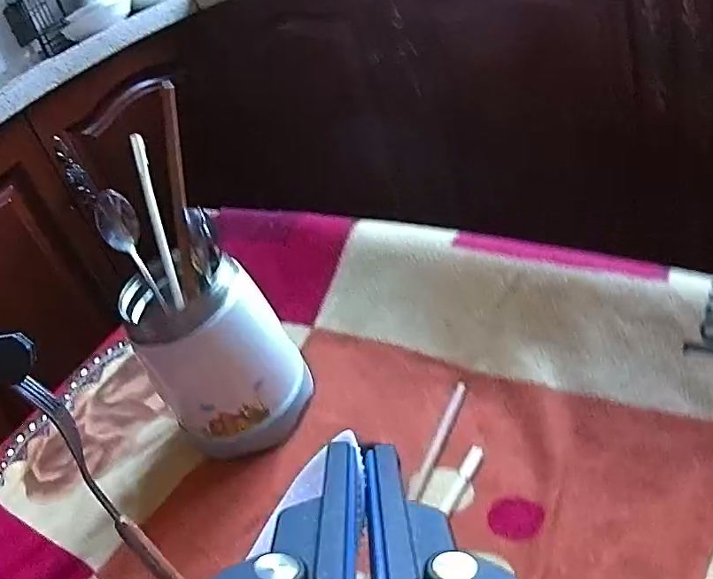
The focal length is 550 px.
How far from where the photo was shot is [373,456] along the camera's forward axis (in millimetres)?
115

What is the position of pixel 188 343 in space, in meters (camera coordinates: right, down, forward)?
(-0.102, 0.032, 0.317)

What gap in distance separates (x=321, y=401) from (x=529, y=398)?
0.150 metres

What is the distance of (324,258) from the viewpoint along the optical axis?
0.465 meters

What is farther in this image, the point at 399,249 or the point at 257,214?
the point at 257,214

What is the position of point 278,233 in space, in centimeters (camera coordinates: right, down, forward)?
(-7.4, -5.4, 51.0)

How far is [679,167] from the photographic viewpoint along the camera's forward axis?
594mm

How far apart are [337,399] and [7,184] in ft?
2.271

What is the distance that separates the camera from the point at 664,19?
0.489 m

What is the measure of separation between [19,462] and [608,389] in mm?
517

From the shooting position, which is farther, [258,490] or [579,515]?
[258,490]

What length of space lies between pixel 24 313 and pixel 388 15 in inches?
29.55

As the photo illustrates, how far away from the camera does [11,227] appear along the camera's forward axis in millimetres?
753

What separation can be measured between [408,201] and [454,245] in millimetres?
554

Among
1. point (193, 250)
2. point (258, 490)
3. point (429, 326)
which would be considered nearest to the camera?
point (193, 250)

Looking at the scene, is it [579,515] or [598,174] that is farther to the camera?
[598,174]

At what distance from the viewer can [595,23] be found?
0.551m

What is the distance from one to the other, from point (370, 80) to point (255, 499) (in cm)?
68.3

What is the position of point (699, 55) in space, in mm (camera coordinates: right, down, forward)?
(391, -274, 489)

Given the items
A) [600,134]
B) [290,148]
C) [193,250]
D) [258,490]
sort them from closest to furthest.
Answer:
[193,250]
[258,490]
[600,134]
[290,148]

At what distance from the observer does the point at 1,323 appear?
762 millimetres

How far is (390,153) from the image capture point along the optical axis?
89.7 centimetres

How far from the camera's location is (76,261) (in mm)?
857
